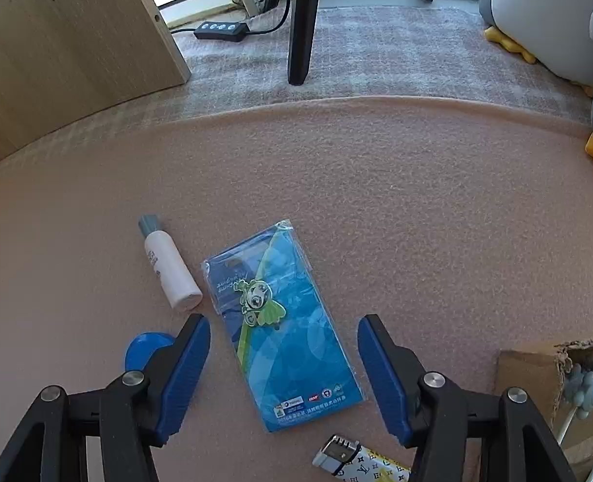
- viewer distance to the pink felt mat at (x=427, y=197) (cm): 16.4
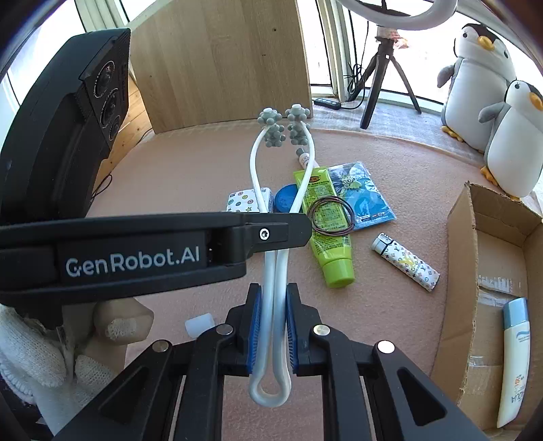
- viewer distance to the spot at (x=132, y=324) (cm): 7.6
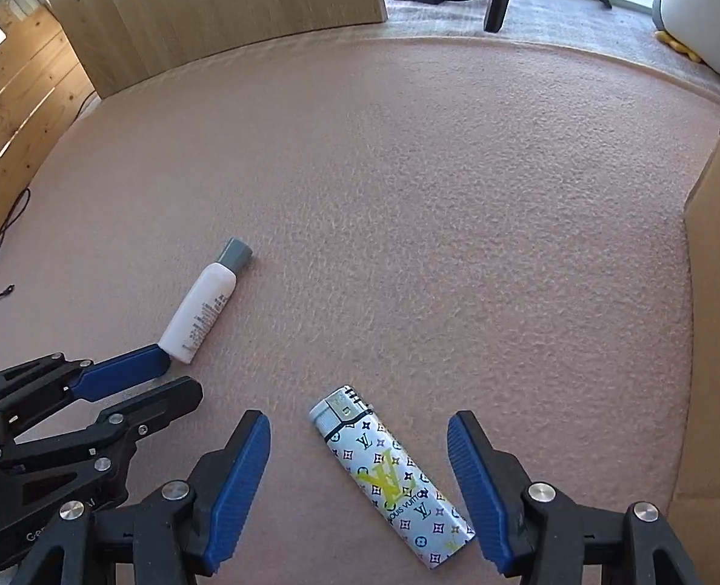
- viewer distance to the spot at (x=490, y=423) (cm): 13.6
